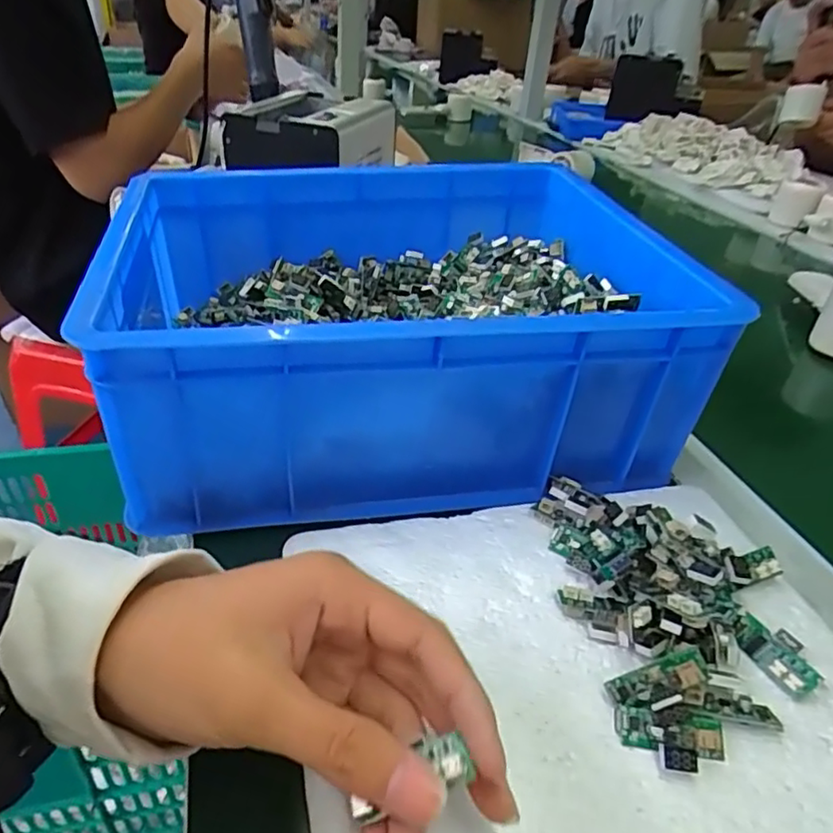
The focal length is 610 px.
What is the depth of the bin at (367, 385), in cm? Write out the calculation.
Edge pixels: (85, 359), (759, 307)
Actual span: about 45.3 cm
Span in pixels = sqrt((759 - 85)^2 + (359 - 307)^2) = 676 px
Distance from the camera = focal length * actual span / span in pixels = 610 * 45.3 / 676 = 40.9 cm
